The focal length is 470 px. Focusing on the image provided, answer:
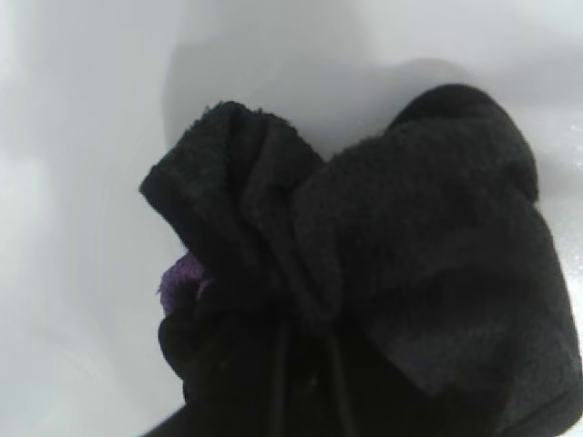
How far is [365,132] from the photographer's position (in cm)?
13.0

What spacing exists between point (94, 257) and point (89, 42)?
0.07 meters

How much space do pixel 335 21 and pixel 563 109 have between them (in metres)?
0.06

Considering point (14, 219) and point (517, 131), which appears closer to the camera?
point (517, 131)

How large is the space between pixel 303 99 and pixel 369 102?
0.02 meters

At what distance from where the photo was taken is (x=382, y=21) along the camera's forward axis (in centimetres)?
11.8

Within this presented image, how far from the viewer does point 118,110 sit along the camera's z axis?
145 mm

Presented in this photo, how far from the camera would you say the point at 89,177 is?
0.512 ft

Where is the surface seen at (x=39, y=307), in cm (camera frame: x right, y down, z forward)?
(-9.7, 3.8, 18.0)

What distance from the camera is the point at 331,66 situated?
126 millimetres

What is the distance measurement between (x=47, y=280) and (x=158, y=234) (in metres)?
0.05

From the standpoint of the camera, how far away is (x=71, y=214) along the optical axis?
16.3 cm

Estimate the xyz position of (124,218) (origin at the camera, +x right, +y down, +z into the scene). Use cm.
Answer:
(-5.7, 0.3, 15.8)

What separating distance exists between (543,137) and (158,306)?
0.431ft

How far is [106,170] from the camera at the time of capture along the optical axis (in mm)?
154

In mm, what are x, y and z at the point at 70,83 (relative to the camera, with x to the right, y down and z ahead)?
(-70, -39, 146)

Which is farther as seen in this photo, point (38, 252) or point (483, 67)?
point (38, 252)

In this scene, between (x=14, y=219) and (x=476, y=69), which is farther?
(x=14, y=219)

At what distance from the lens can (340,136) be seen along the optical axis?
0.433 feet

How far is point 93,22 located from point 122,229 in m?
0.07

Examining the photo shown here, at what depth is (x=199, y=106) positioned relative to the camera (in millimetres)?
139
